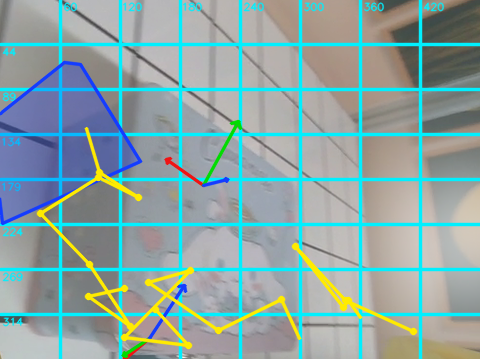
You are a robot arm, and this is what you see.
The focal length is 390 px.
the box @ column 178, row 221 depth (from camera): 0.193 metres
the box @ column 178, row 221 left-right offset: 0.005 metres left
